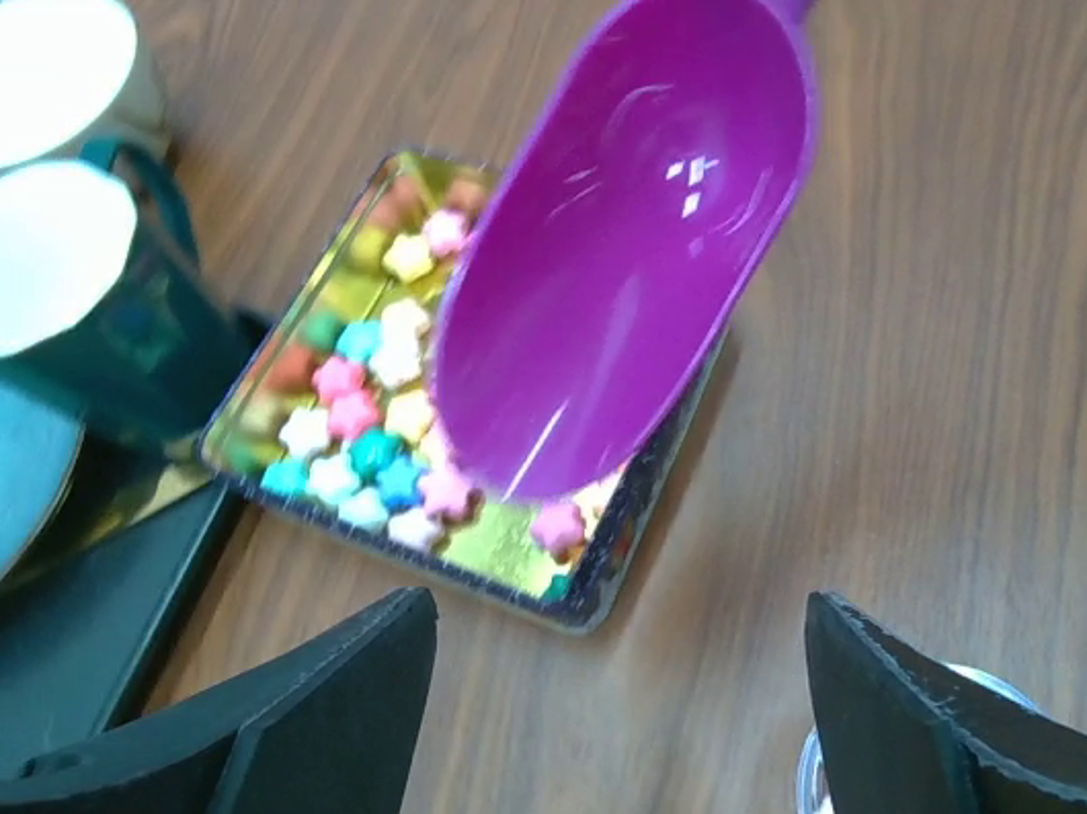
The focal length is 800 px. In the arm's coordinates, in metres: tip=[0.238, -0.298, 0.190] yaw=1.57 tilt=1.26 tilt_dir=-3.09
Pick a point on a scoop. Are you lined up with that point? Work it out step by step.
Scoop: at (634, 216)
Spot straight below the gripper: (701, 722)
Error right in the image: about 0.000 m
Error up in the image: about 0.100 m
Image right, in the arm's axes = (cos(yaw), sin(yaw)) = (cos(1.57), sin(1.57)) = (0.001, 1.000)
Image up, in the arm's axes = (-sin(yaw), cos(yaw)) = (-1.000, 0.001)
Move = error right * image right + error up * image up = 0.000 * (0.001, 1.000) + 0.100 * (-1.000, 0.001) = (-0.100, 0.000) m
Goal = tip + move = (0.238, -0.298) + (-0.100, 0.000) = (0.138, -0.298) m
Distance to move = sqrt((-0.100)^2 + 0.000^2) = 0.100 m
Lined up (within 0.02 m)? 0.100 >= 0.02, so no
